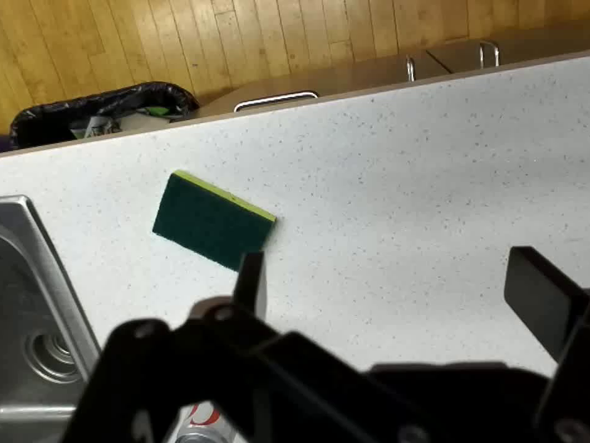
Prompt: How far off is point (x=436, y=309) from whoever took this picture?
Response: I'd say 46.1cm.

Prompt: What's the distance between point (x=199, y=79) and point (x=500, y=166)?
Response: My estimate is 106.3cm.

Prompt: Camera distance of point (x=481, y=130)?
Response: 38.0cm or so.

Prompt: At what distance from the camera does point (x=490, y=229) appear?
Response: That's 41.6cm.

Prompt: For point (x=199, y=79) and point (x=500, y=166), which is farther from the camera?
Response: Point (x=199, y=79) is further.

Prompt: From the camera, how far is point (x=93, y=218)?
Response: 49.0cm, roughly.

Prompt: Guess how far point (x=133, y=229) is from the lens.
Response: 48.6cm or so.

